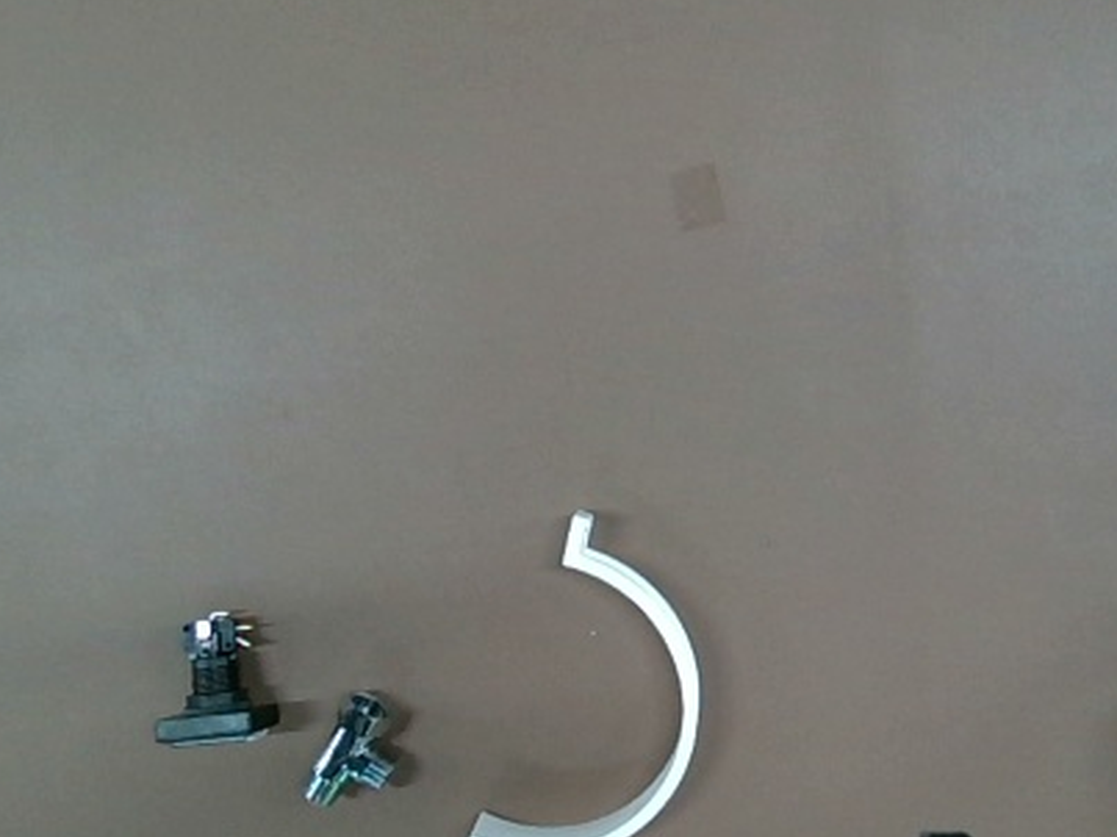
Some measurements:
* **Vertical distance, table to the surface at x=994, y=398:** 0.000 m
